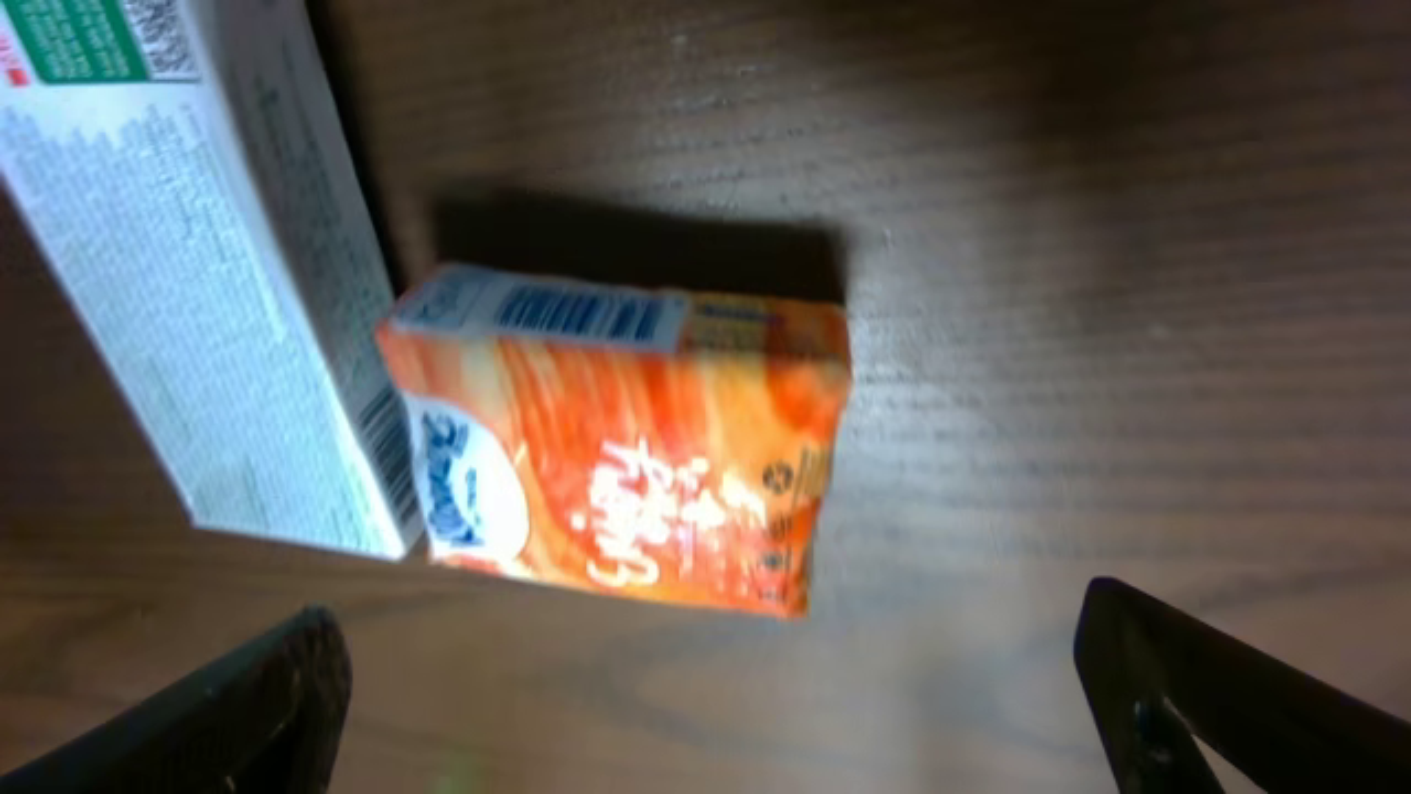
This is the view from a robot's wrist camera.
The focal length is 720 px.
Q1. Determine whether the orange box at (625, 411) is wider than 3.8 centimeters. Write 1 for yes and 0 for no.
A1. 1

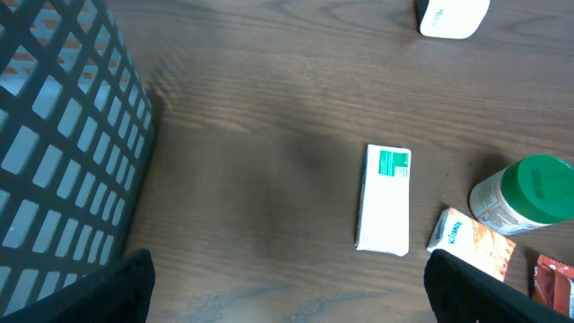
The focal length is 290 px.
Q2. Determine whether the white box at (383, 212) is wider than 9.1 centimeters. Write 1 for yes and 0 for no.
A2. 0

